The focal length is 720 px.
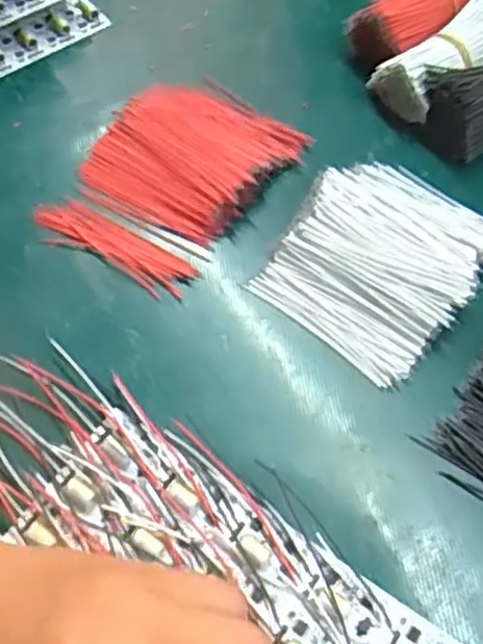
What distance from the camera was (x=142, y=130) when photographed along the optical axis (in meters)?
0.39

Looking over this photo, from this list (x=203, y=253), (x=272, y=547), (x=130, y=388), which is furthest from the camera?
(x=203, y=253)

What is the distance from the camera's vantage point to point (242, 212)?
376 mm

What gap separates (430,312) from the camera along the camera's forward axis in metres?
0.33

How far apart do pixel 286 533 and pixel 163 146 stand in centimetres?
21.0

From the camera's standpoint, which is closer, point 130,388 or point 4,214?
point 130,388

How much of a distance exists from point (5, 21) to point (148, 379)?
10.07 inches

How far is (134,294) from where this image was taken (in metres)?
0.35

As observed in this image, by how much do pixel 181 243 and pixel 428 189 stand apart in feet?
0.43

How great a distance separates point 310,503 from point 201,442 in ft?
0.17

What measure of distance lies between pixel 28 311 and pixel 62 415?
60 millimetres

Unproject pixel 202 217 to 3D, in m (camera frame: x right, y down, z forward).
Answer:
(-0.020, -0.053, 0.365)

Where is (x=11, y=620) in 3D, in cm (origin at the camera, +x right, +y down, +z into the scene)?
(-6.5, 8.5, 20.3)

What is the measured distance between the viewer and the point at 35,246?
1.197 feet

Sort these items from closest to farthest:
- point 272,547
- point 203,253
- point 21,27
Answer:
1. point 272,547
2. point 203,253
3. point 21,27

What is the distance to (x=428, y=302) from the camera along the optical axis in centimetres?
33.0

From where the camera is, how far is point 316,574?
28.2 cm

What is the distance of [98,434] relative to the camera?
0.31m

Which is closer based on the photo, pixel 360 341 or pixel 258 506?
pixel 258 506

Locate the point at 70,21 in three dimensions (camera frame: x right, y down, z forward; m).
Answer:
(-0.108, -0.190, 0.451)

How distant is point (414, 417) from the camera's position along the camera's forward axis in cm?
31.9

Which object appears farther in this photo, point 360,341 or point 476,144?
point 476,144

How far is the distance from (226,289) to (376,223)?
0.259 feet
